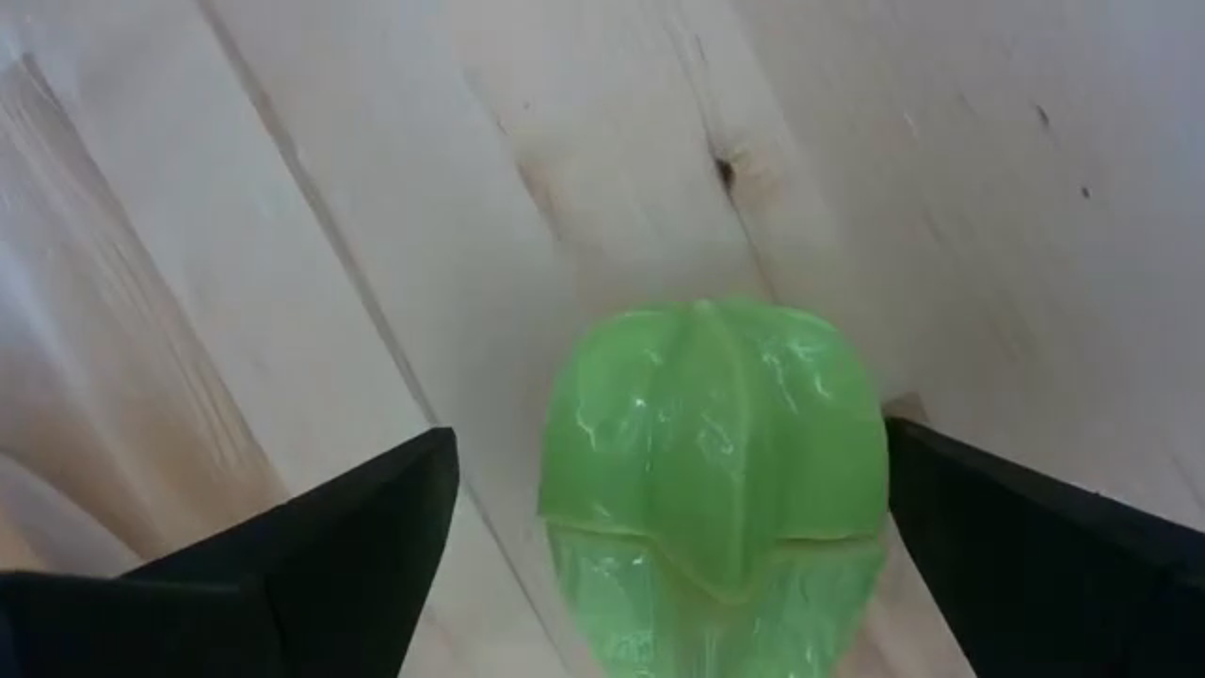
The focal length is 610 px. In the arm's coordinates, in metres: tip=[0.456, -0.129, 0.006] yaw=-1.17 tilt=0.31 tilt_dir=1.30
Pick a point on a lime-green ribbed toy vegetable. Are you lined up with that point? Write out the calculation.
Lime-green ribbed toy vegetable: at (714, 479)
Where the gripper would land: (664, 451)
Offset right in the picture ≈ 0.011 m
Offset up in the picture ≈ 0.006 m (measured in the arm's xy plane; from this camera angle, the point appears below the landing spot)
Picture right, in the arm's axes = (cos(yaw), sin(yaw)) = (cos(-1.17), sin(-1.17)) = (0.390, -0.921)
Picture up, in the arm's axes = (-sin(yaw), cos(yaw)) = (0.921, 0.390)
Move = offset right × picture right + offset up × picture up = 0.011 × (0.390, -0.921) + 0.006 × (0.921, 0.390) = (0.010, -0.008) m
Target = tip + move = (0.456, -0.129) + (0.010, -0.008) = (0.466, -0.137) m
Distance to move = √(0.010² + (-0.008)²) = 0.013 m
Lined up (within 0.02 m)? 0.013 < 0.02, so yes
